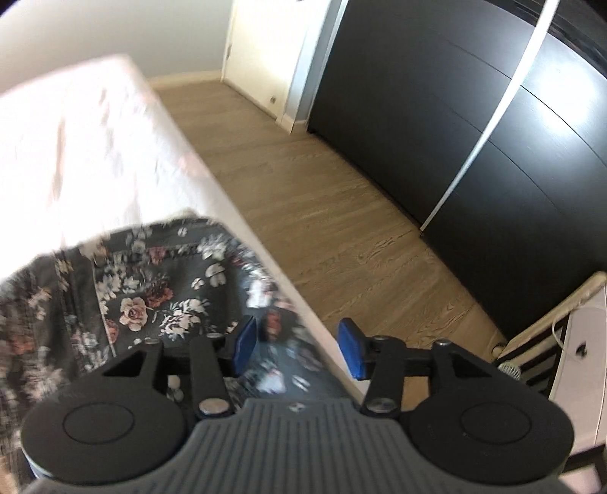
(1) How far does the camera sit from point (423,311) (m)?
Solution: 0.895 meters, roughly.
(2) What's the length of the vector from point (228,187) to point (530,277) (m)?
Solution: I get 1.157 meters.
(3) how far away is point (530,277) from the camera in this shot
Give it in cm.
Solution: Looks like 72.5 centimeters.
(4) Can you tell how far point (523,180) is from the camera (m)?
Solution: It's roughly 0.645 meters from the lens.
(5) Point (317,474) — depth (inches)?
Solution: Close to 1.5 inches.
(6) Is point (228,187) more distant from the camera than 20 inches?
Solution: yes
